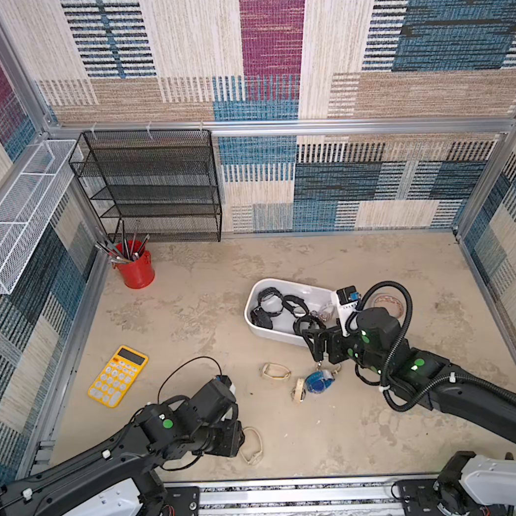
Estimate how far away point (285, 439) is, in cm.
83.6
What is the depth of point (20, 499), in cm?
44.1
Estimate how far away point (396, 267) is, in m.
1.152
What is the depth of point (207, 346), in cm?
98.2
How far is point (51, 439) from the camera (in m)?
0.864
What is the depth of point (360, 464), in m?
0.805
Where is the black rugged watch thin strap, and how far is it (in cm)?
(270, 300), 106.9 cm
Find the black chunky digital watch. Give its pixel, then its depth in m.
(259, 318), 0.962 m
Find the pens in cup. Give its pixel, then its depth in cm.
(123, 253), 106.7 cm
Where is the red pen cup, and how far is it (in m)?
(139, 273), 1.103 m
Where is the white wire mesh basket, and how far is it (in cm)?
(50, 170), 91.6 cm
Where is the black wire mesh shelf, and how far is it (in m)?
(155, 184), 1.121 m
